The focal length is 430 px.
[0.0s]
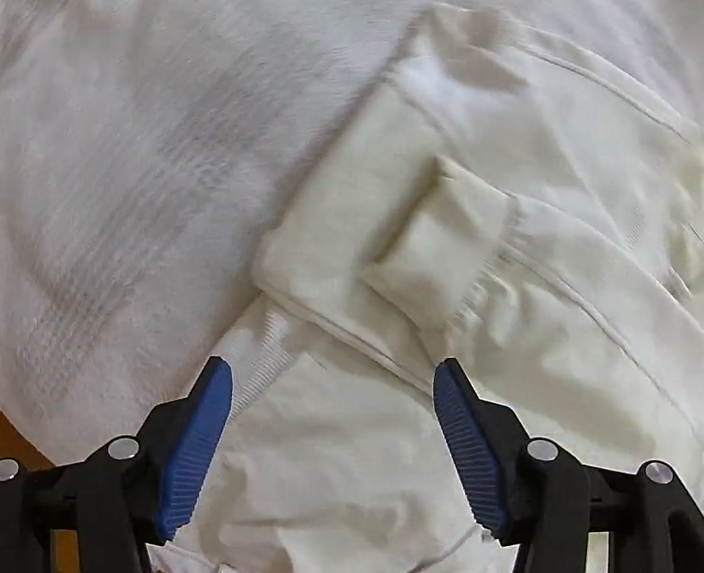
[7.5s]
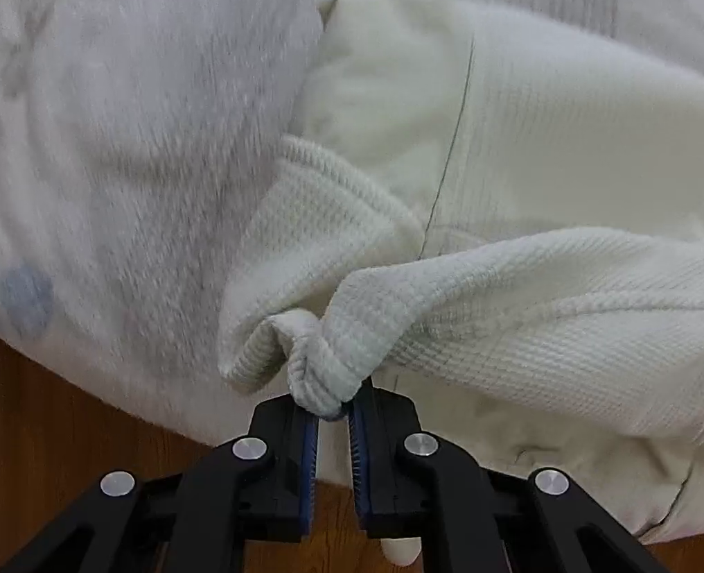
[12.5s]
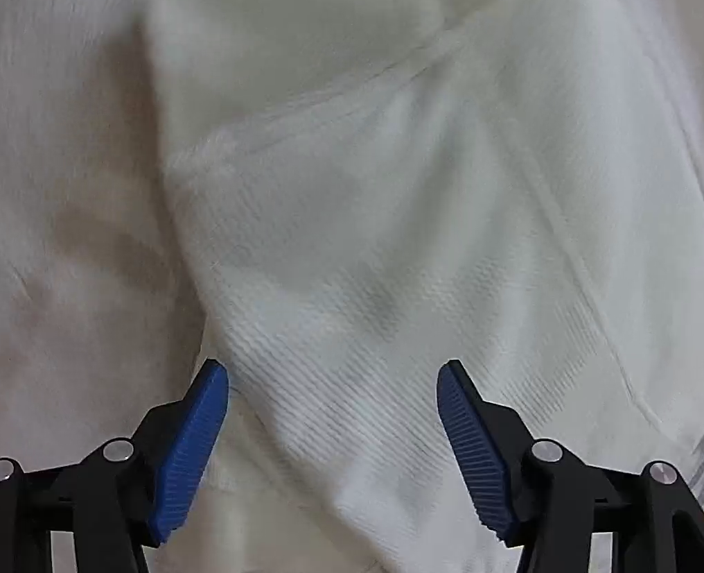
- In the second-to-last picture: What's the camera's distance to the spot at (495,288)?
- Approx. 11.5 cm
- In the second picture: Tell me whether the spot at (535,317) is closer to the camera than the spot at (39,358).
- Yes
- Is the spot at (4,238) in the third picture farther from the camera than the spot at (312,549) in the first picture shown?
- No
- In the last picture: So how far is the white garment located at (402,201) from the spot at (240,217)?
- Approx. 5.8 cm
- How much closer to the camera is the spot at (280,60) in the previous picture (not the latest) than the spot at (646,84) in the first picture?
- 6.9 cm
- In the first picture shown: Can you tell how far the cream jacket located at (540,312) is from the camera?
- Approx. 28.9 cm
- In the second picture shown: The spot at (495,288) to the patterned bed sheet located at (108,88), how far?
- Approx. 26.8 cm
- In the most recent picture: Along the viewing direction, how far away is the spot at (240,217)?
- Approx. 12.5 cm
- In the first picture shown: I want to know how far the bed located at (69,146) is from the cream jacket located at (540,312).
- Approx. 37.3 cm
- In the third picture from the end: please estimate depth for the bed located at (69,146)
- Approx. 25.4 cm
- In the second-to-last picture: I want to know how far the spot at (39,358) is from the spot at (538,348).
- Approx. 29.4 cm
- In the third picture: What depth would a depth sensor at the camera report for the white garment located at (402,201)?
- Approx. 14.8 cm
